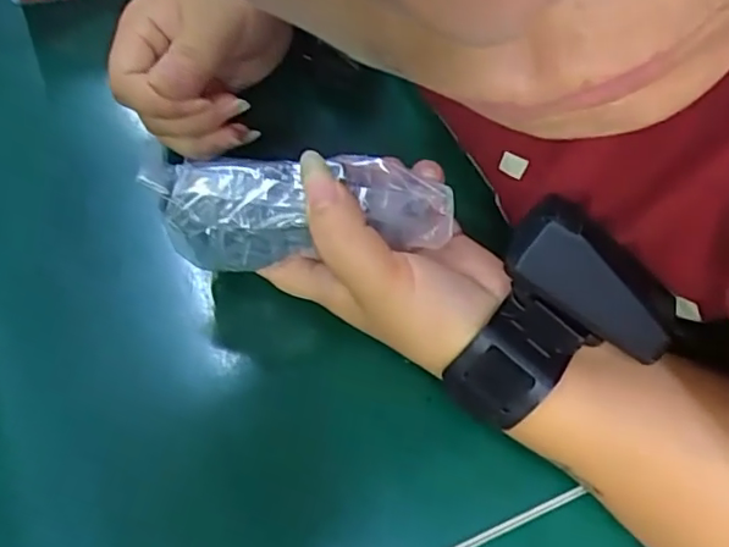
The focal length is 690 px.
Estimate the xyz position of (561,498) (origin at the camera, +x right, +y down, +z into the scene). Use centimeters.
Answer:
(8.3, 9.6, 29.5)

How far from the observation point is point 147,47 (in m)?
0.303

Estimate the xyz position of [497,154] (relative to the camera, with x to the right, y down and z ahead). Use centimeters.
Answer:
(5.8, -5.2, 30.5)

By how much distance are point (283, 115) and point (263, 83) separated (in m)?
0.021

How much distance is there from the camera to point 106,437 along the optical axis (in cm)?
56.1

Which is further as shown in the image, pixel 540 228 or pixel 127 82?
pixel 127 82

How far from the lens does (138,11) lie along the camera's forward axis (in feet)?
1.009

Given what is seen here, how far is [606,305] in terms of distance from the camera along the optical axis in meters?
0.261

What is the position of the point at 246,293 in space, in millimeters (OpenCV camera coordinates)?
(-58, 10, 338)

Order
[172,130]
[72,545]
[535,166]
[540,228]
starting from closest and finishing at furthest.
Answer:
[540,228] < [535,166] < [172,130] < [72,545]

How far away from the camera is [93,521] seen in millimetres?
520

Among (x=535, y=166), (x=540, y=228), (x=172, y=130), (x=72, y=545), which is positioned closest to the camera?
(x=540, y=228)

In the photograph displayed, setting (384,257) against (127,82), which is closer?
(384,257)

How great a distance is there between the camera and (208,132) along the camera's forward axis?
0.321 metres

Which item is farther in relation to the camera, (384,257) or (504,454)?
(504,454)

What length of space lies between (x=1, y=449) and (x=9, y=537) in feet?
0.182

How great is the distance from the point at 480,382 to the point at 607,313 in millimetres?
55

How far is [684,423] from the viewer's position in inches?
10.09

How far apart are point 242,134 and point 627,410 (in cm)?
20.6

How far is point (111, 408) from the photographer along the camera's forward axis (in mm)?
595

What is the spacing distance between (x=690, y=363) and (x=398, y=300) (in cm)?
11.9

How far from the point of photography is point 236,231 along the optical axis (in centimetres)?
26.1

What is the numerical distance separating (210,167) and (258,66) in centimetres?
11.2
